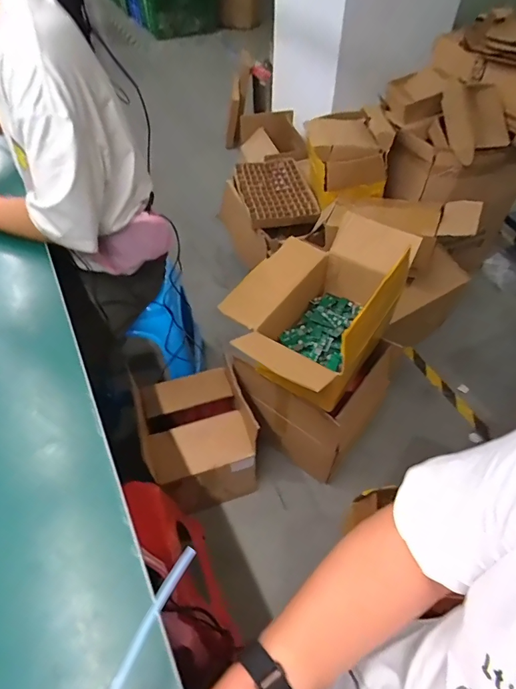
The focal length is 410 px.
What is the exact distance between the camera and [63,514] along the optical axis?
2.418 feet

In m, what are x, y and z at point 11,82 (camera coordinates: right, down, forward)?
(-0.376, -0.398, 0.651)

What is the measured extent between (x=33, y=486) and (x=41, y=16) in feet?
2.497

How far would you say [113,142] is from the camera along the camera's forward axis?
0.804 metres

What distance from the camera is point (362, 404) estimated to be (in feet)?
4.217

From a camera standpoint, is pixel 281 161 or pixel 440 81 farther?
pixel 281 161

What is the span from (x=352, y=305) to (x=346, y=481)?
1.740 feet

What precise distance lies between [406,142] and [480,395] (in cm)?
94.8

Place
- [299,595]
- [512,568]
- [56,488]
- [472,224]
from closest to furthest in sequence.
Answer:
[512,568], [299,595], [56,488], [472,224]

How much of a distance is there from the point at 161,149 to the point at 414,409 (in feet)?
5.604

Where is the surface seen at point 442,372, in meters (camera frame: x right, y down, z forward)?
(0.691, 0.107, 1.506)

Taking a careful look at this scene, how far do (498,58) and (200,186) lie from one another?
1.355 meters

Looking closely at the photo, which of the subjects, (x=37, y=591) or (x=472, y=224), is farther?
(x=472, y=224)

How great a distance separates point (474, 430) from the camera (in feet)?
4.543

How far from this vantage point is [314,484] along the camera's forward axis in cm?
126.6

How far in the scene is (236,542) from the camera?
1.130m

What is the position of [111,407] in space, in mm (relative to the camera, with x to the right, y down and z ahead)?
(-434, 188, 1198)

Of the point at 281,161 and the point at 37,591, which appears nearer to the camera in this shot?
the point at 37,591

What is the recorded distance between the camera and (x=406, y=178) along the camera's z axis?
1.555 m

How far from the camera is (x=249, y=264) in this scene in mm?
1950

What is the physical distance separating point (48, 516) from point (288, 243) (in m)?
0.827

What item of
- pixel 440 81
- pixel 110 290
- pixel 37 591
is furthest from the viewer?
pixel 440 81

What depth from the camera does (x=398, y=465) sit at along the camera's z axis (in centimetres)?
125.2
